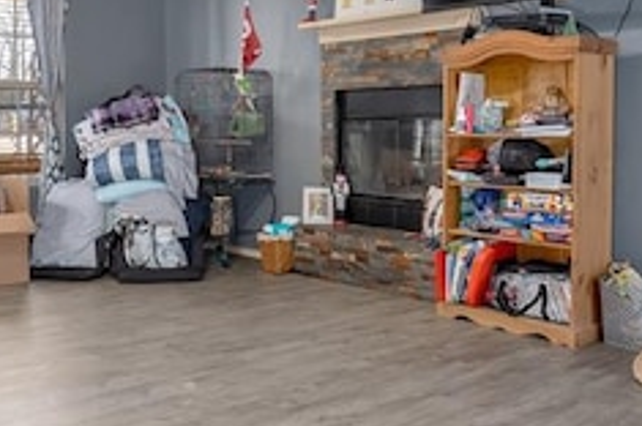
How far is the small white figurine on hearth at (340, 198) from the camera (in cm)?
548.8
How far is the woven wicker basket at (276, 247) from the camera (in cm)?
564.8
